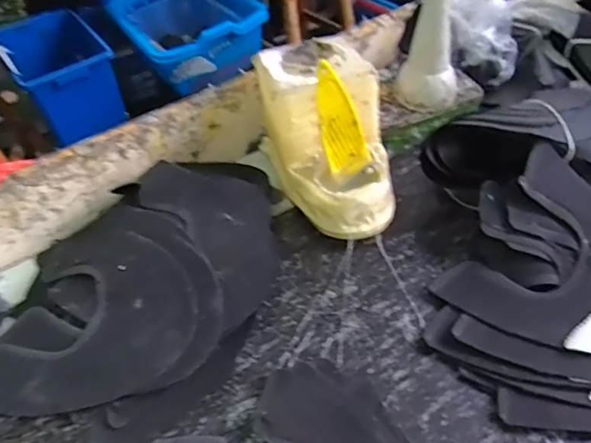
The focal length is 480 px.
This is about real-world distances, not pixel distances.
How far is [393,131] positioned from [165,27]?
1.596m

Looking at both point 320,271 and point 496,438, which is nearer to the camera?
point 496,438

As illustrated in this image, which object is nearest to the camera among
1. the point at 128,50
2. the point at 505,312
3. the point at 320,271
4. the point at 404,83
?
the point at 505,312

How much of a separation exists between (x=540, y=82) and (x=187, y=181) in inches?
19.04

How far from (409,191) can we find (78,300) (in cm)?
34.4

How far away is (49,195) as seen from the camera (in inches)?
19.25

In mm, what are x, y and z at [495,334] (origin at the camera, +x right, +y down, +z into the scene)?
(164, 93, 396)

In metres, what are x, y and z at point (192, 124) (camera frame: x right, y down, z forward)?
(-0.114, -0.107, 0.538)

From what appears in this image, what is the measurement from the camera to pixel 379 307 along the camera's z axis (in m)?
0.429

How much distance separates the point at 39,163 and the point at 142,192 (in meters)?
0.103

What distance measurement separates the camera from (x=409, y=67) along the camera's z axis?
0.564 m

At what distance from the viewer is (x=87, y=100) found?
1.475 meters

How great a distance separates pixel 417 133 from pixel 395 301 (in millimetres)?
242

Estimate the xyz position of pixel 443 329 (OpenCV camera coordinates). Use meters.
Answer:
(0.123, 0.090, 0.402)

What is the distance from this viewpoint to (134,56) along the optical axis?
212.4 centimetres

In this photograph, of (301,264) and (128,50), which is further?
(128,50)

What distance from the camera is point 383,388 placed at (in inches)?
14.95

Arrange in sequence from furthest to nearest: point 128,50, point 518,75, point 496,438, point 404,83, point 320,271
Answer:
point 128,50 → point 518,75 → point 404,83 → point 320,271 → point 496,438

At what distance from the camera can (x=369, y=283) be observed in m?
0.446

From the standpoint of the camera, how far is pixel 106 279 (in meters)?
0.420

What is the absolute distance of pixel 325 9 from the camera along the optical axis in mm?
2509

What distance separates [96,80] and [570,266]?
4.647ft

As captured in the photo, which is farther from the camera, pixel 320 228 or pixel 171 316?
pixel 320 228
